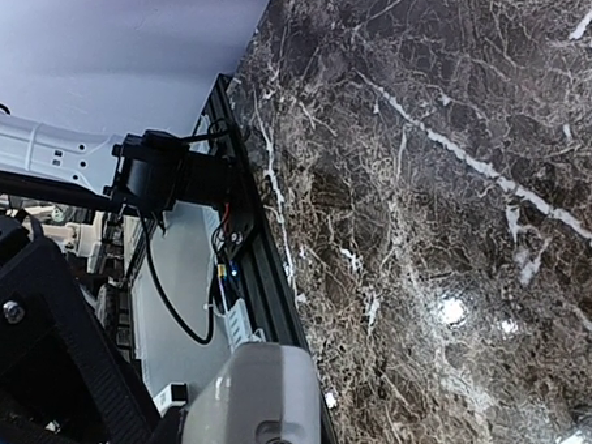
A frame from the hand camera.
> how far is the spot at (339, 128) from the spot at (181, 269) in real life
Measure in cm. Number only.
39
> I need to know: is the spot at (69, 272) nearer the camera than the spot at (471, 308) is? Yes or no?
Yes
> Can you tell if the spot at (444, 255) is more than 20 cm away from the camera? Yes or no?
Yes
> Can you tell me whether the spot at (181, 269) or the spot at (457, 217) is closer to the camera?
spot at (457, 217)
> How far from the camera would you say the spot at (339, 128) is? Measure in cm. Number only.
38
